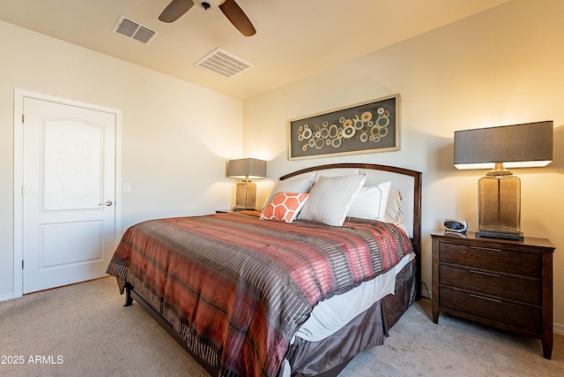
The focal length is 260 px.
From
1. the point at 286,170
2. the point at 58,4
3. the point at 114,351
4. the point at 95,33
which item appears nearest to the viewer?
the point at 114,351

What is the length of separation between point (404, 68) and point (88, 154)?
3663 millimetres

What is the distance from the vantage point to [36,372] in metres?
1.49

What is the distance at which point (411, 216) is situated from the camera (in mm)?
2549

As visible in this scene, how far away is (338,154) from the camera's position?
3195 millimetres

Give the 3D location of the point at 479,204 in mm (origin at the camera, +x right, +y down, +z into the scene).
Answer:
(1566, 126, 2021)

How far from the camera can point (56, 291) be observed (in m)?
2.67

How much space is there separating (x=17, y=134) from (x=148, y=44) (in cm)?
159

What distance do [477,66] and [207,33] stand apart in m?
2.59

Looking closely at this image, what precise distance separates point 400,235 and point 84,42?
3.80m

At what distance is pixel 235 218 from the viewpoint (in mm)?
2639

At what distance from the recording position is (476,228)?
226 cm

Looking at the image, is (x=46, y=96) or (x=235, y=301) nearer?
(x=235, y=301)

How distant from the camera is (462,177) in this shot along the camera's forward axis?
2332 mm

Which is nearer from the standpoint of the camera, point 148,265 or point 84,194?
point 148,265

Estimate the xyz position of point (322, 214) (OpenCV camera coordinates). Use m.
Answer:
(0.35, 0.22, 2.21)

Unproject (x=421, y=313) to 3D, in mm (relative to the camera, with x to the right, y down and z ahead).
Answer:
(1210, 1084, 2213)

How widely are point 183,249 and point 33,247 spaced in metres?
2.29

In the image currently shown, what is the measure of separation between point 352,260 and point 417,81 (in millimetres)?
2143

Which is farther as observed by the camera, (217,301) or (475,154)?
(475,154)

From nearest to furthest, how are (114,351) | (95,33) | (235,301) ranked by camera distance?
1. (235,301)
2. (114,351)
3. (95,33)

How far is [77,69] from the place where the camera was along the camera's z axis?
9.44 ft

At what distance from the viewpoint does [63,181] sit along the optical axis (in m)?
2.82
